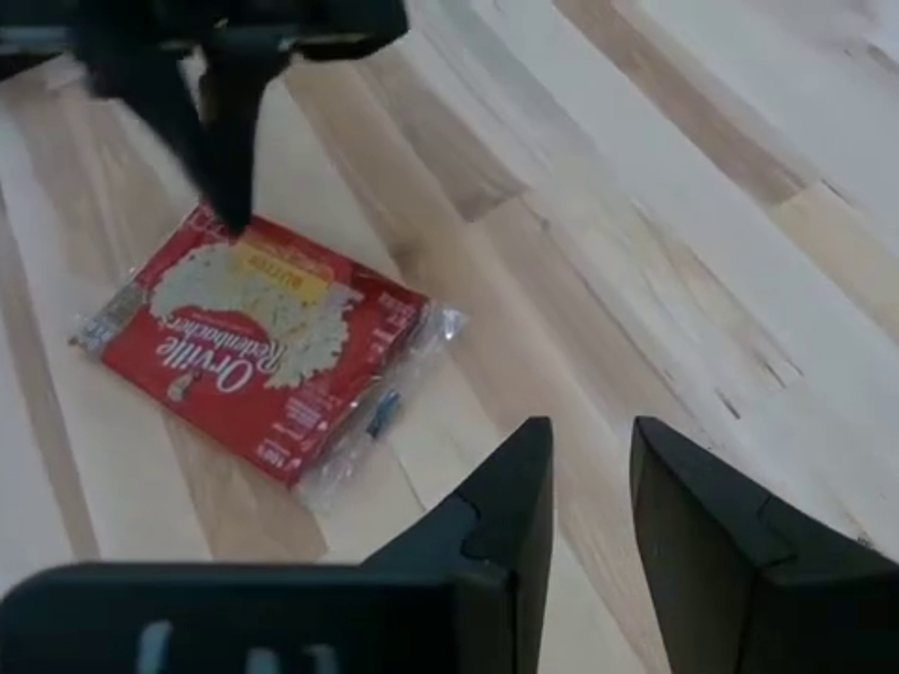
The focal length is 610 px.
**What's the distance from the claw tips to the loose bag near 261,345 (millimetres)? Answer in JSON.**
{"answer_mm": 239}

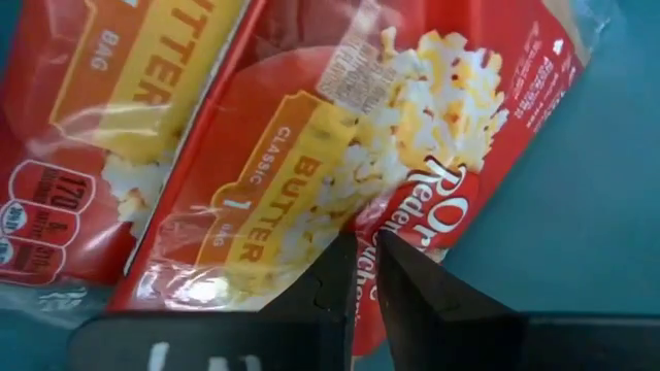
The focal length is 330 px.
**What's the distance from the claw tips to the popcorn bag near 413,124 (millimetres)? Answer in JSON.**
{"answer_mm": 42}

